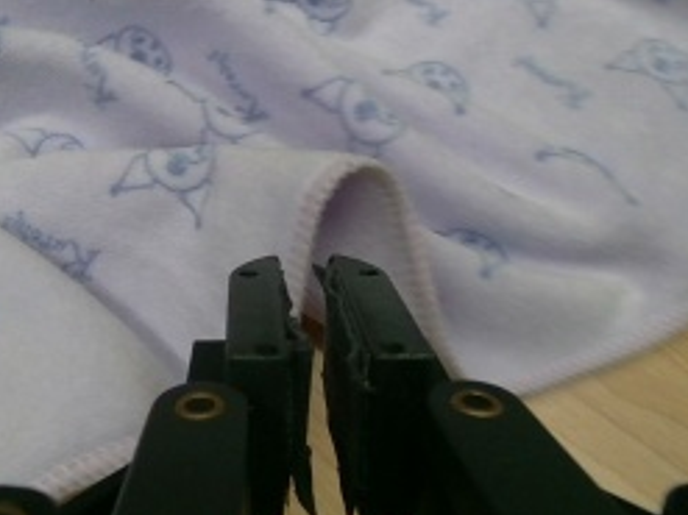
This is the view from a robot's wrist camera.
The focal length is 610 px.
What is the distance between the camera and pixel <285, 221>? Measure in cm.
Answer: It's 13.4 cm away.
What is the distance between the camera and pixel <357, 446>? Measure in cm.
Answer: It's 7.7 cm away.
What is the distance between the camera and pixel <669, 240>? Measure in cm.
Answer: It's 19.2 cm away.
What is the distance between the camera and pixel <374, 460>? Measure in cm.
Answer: It's 7.7 cm away.
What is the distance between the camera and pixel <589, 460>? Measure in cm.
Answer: It's 16.8 cm away.
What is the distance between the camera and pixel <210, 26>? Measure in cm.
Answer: It's 17.9 cm away.
